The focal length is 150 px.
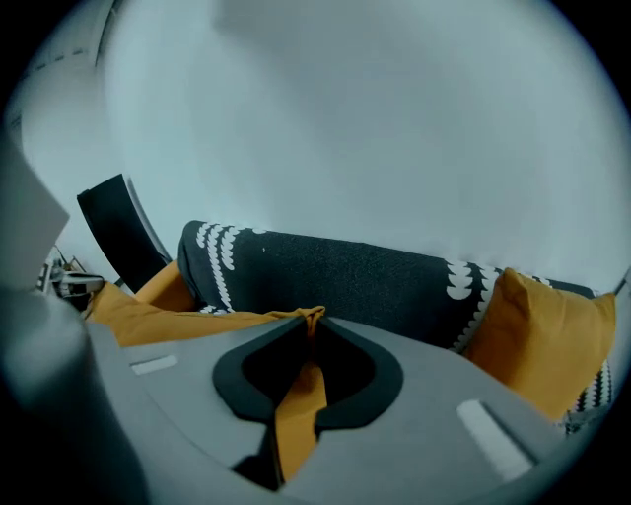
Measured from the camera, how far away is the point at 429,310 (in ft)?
0.63

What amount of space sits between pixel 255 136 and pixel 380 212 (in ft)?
0.81

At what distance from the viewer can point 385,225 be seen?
0.740ft

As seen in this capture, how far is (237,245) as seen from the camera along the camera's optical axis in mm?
314

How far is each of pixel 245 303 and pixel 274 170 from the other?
32.2 centimetres

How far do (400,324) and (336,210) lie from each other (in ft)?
0.73

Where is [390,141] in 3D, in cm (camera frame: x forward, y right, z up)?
(15.5, 9.9, 14.2)

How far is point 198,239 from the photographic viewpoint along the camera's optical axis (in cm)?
37.1

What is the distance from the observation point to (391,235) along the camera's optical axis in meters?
0.23

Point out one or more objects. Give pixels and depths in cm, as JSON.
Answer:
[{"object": "plain pale wall", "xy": [375, 118], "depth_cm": 14.5}, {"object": "dark backrest", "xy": [345, 276], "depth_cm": 24.0}]

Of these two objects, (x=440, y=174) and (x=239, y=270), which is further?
(x=239, y=270)

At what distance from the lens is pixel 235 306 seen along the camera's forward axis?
388 millimetres

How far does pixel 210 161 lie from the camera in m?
0.27

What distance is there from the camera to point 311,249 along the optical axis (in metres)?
0.26

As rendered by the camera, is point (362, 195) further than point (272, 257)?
No

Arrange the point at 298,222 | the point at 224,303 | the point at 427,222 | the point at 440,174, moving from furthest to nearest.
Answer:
the point at 224,303
the point at 298,222
the point at 427,222
the point at 440,174

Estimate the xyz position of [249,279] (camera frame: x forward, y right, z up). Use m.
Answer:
(0.318, -0.147, -0.066)

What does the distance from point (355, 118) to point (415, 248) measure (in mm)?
219
